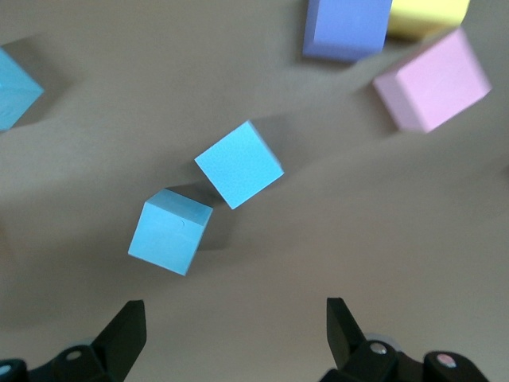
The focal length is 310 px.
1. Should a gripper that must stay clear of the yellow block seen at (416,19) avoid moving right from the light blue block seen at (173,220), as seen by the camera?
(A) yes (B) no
(A) yes
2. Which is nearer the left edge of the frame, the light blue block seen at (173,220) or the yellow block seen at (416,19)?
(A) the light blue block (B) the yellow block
(A) the light blue block
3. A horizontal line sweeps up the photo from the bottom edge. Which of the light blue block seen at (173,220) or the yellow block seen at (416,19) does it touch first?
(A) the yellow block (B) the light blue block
(B) the light blue block
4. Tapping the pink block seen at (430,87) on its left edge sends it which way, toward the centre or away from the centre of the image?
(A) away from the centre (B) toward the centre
(A) away from the centre
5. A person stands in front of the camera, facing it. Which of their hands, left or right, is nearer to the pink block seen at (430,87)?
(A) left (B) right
(A) left
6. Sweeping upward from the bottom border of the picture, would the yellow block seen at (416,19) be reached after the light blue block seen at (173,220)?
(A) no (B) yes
(B) yes
